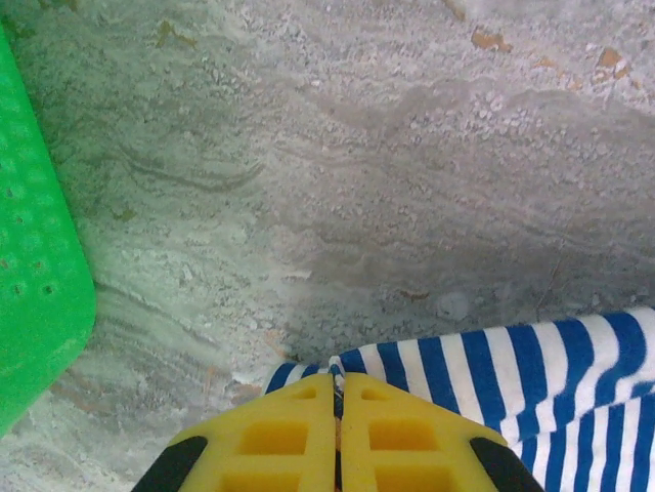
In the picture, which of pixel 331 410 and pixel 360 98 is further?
pixel 360 98

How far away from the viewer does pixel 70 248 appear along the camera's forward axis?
0.139m

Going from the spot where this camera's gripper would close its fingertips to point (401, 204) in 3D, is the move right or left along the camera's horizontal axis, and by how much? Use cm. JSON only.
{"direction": "right", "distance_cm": 2.1}

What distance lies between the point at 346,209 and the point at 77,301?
3.89 inches

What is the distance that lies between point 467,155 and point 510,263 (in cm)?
3.8

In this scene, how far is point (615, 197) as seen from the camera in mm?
120

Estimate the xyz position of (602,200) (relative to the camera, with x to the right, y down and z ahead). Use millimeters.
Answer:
(82, -14, 121)

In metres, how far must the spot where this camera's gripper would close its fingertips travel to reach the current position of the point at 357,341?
0.051

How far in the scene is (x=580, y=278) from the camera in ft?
0.417

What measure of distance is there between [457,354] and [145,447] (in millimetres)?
137

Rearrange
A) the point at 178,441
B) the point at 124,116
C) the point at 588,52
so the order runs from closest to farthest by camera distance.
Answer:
the point at 178,441 < the point at 588,52 < the point at 124,116

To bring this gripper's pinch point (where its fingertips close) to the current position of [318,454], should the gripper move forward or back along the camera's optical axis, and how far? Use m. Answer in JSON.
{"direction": "back", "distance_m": 0.034}

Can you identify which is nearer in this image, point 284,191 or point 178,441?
point 178,441

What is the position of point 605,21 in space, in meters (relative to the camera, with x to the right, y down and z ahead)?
(0.076, -0.063, 0.110)

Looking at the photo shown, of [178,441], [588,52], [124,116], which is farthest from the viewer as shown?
[124,116]

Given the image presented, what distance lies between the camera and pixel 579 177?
0.395ft

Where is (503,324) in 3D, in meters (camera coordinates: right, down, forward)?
(0.057, 0.026, 0.134)

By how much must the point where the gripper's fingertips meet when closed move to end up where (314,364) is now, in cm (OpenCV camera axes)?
(-0.8, 0.8, 5.4)

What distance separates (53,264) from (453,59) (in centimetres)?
14.1

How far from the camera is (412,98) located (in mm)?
122

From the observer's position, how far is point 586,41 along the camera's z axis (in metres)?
0.112

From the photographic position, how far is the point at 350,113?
0.410 feet

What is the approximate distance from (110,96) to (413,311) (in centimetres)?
12.6

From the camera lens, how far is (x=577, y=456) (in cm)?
13.7

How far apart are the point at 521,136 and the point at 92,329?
16.9 centimetres

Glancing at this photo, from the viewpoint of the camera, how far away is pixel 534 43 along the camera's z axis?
11.4 cm
